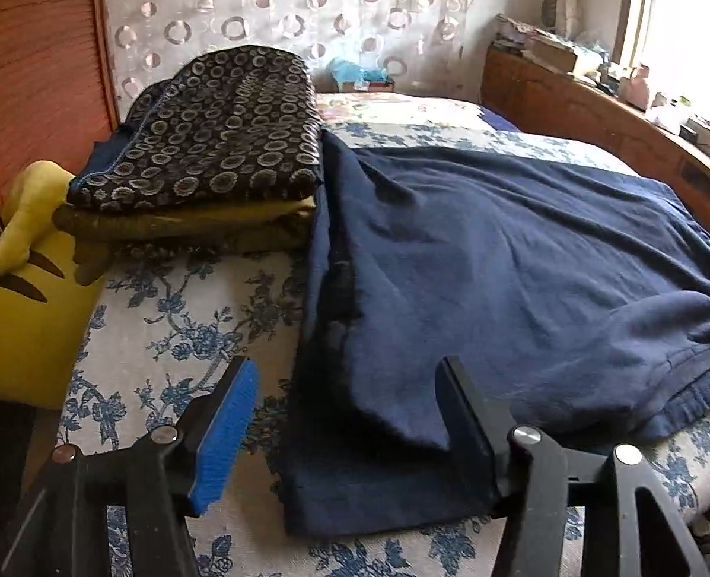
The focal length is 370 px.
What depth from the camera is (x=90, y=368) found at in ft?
0.511

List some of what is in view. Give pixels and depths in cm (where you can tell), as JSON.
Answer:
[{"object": "navy blue shirt", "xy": [503, 262], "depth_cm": 23.4}, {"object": "wooden wardrobe", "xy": [17, 24]}, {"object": "yellow plush pillow", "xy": [22, 303]}]

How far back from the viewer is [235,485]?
129 millimetres

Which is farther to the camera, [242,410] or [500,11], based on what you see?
[500,11]

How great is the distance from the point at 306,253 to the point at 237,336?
0.075 metres

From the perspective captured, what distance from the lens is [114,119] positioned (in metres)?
0.947

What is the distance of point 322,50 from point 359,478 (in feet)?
7.043

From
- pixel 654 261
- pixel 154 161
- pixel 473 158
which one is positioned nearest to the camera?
pixel 154 161

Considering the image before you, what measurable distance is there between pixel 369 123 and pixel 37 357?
0.478 metres

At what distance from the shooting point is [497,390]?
168 millimetres

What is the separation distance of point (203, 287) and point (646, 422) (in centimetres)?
26.6

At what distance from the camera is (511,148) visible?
415 millimetres

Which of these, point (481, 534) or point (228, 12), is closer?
point (481, 534)

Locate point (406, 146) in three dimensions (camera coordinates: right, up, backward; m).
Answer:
(0.056, 0.152, -0.374)

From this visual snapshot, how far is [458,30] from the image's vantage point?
5.826 feet

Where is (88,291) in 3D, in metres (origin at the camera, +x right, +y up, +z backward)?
(-0.332, -0.006, -0.371)

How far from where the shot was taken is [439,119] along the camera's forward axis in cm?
124.3

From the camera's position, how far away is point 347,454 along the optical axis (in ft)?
0.454
